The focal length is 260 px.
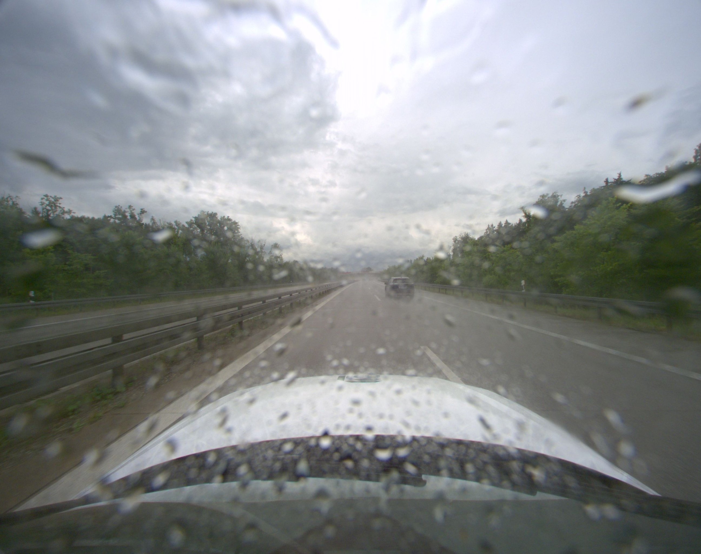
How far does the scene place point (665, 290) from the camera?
10.4 m

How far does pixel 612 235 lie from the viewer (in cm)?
1269

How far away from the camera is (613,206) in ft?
40.5

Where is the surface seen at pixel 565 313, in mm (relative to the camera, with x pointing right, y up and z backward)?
(8656, -1533, -10827)

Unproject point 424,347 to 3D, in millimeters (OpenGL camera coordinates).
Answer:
(1505, -1545, -5703)

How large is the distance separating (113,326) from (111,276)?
912 inches

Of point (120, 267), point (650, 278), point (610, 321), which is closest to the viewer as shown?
point (610, 321)

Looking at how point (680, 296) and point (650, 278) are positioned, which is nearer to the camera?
point (680, 296)

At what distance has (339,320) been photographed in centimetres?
911

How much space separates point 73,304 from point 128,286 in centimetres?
747

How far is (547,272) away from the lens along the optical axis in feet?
51.0

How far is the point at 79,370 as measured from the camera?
308cm

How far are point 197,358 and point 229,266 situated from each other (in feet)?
120

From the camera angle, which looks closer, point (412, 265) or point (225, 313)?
point (225, 313)

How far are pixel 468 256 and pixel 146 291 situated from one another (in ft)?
101

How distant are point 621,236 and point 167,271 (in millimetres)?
33683

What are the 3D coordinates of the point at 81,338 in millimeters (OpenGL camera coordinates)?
(-3419, -775, -3277)

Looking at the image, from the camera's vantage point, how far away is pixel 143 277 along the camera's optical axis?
892 inches

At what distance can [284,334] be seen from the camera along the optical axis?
7.33 meters

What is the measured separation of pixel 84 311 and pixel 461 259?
3212 centimetres

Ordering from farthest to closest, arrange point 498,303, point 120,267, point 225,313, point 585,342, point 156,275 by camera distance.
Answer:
point 156,275 → point 120,267 → point 498,303 → point 225,313 → point 585,342

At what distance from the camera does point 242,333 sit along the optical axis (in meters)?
7.15

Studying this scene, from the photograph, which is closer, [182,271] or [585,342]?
[585,342]
